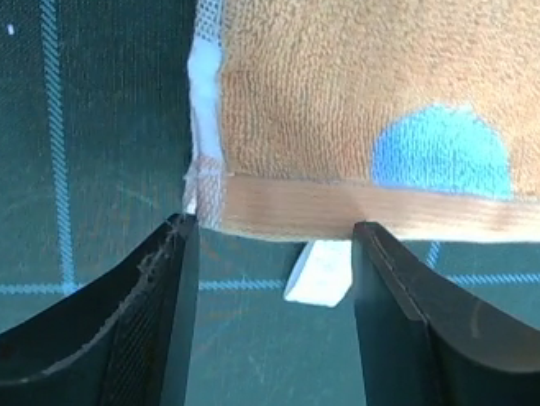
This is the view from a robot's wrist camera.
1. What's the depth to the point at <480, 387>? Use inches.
2.2 in
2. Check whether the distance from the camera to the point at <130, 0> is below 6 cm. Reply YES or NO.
NO
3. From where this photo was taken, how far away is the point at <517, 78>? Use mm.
155 mm
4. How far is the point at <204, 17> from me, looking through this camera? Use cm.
13.9 cm
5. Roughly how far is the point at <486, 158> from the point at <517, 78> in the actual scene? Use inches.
0.9 in
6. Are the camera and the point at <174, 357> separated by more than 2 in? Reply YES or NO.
YES
